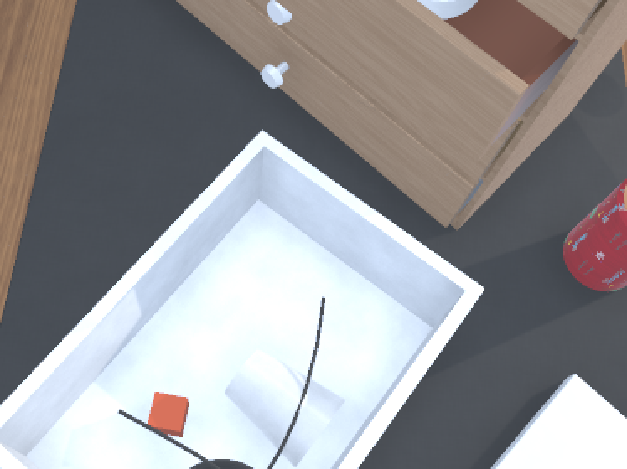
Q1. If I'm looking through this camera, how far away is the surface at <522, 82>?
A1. The camera is 54.2 cm from the surface at <522, 82>.

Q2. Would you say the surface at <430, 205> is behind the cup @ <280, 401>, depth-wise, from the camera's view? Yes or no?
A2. Yes.

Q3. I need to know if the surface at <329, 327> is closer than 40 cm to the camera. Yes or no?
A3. No.

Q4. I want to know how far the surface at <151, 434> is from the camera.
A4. The depth is 72.4 cm.

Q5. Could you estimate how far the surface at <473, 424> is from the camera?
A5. It's roughly 76.9 cm from the lens.

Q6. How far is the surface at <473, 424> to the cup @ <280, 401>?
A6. Around 21.3 cm.

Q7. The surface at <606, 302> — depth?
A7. Roughly 84.1 cm.

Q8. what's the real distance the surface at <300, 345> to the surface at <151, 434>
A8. roughly 17.2 cm

